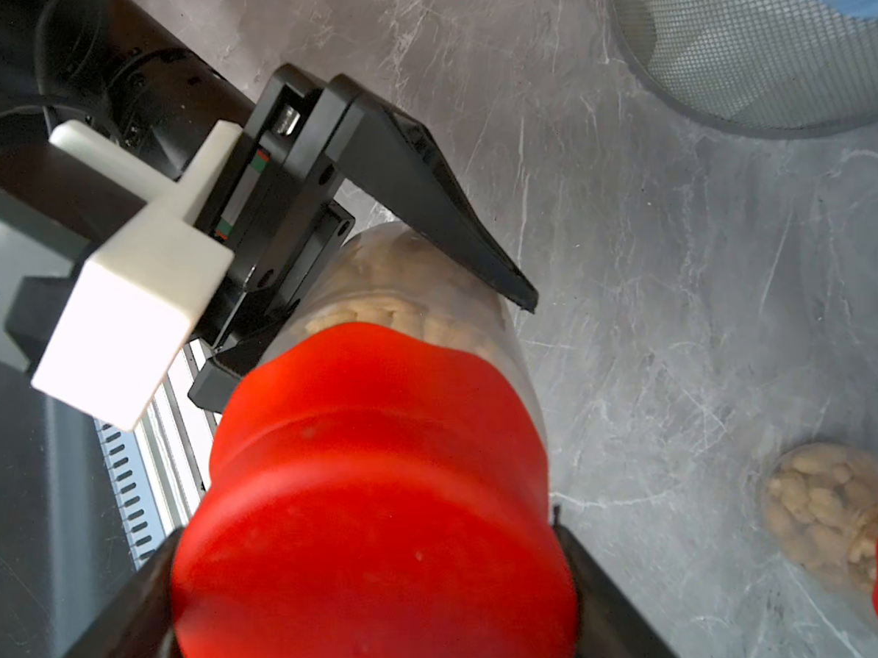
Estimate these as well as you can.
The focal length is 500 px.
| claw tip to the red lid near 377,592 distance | 30 millimetres |
